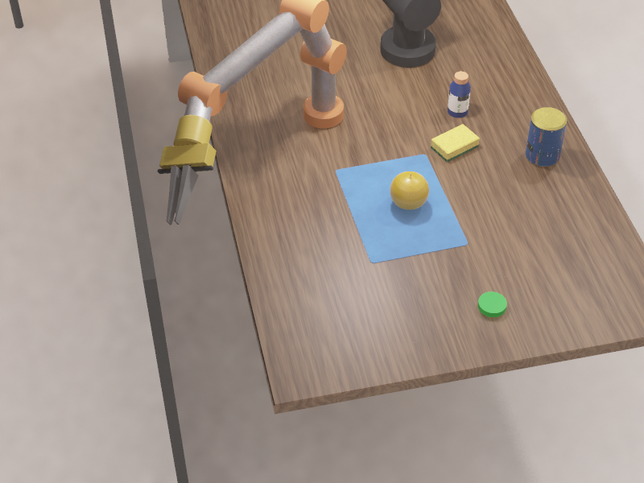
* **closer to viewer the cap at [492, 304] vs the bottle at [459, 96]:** cap
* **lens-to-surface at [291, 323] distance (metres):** 2.2
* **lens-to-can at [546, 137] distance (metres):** 2.4
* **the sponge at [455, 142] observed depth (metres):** 2.5
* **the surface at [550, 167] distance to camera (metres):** 2.5
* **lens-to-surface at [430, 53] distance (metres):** 2.7
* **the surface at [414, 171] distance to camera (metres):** 2.5
